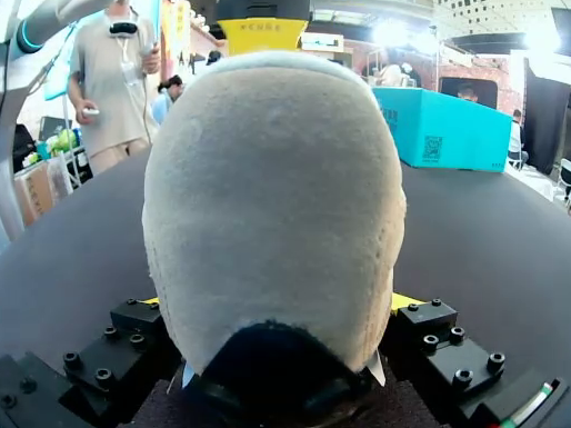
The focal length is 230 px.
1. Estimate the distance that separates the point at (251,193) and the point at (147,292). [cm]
approx. 13.9 cm
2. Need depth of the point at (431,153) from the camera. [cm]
approx. 34.9 cm
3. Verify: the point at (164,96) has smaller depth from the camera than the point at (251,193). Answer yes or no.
no
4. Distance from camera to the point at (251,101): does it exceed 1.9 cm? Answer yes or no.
yes
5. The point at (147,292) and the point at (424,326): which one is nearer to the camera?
the point at (424,326)
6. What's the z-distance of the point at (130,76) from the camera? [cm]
approx. 71.3 cm
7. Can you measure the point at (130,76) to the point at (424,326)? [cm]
approx. 115.3 cm
